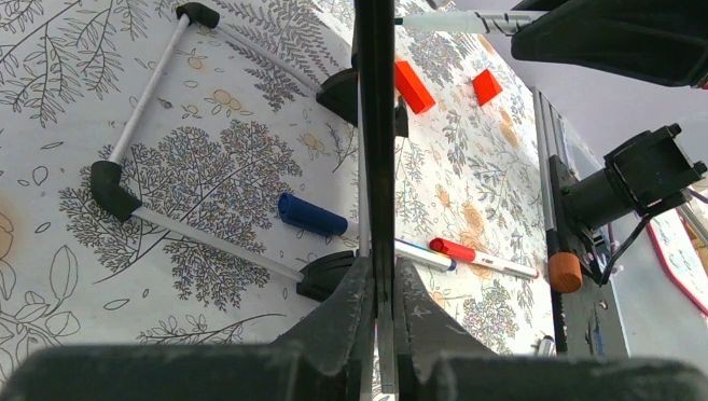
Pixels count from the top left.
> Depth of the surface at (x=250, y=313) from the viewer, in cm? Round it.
The distance from the camera to the surface at (x=250, y=313) is 21cm.
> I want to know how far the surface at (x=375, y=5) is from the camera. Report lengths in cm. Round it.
The distance between the lens and the surface at (x=375, y=5) is 7cm.
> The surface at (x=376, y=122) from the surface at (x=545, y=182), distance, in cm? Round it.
Measured point to point, the surface at (x=376, y=122) and the surface at (x=545, y=182) are 55cm apart.
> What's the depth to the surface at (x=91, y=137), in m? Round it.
The distance from the camera to the surface at (x=91, y=137) is 0.20m.
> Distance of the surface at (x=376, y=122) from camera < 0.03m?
No
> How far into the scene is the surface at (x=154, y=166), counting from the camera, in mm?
The distance from the camera to the surface at (x=154, y=166) is 217mm.
